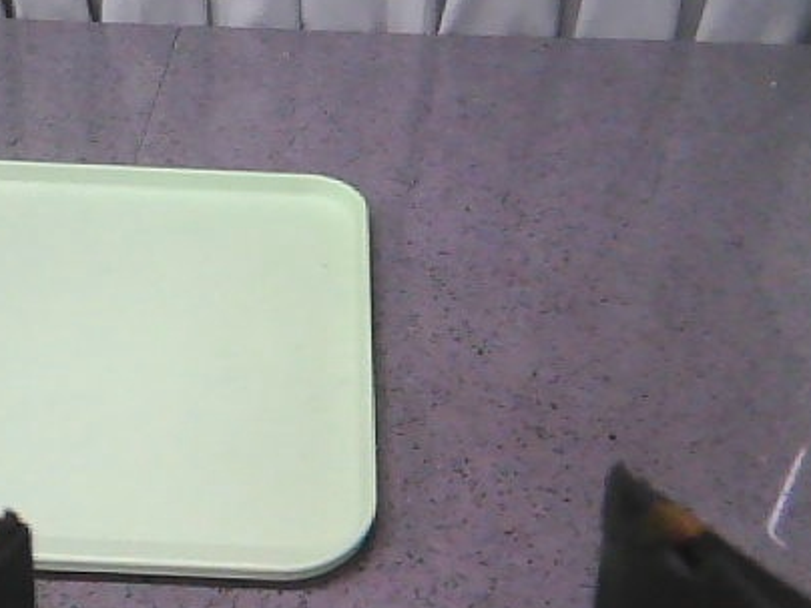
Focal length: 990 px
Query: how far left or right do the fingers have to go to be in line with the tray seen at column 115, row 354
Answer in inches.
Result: left 3.3
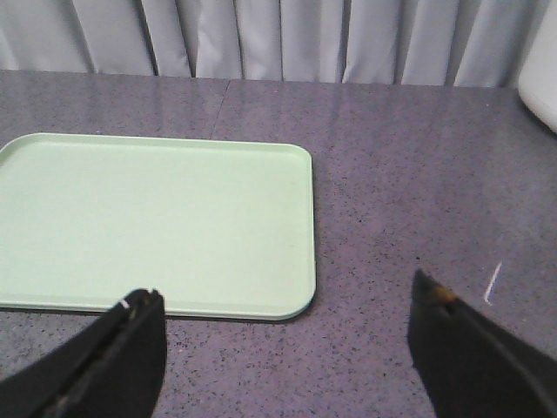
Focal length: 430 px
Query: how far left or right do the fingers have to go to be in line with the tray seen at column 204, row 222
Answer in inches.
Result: left 3.1
